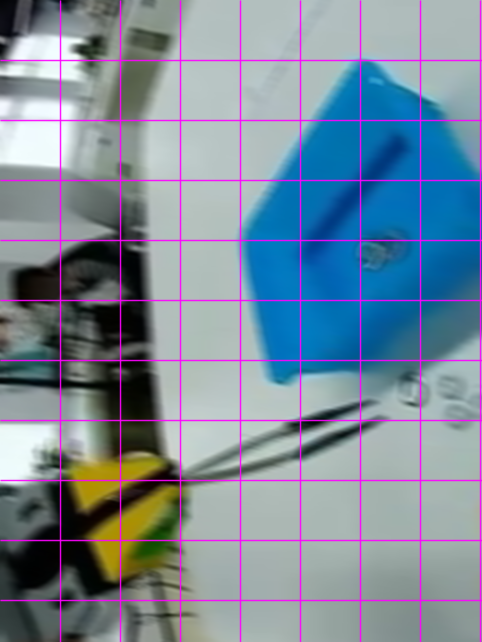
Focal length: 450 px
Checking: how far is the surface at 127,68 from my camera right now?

2933 millimeters

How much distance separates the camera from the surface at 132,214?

2118 millimeters

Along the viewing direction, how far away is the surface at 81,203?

2347 millimeters

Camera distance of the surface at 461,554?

191 millimeters

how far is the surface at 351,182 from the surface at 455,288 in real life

112 millimeters

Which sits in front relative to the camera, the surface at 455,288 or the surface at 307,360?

the surface at 455,288

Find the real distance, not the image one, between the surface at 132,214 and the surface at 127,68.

1644 millimeters

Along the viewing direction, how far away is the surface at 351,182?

283 millimeters

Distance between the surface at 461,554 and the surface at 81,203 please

2510 millimeters

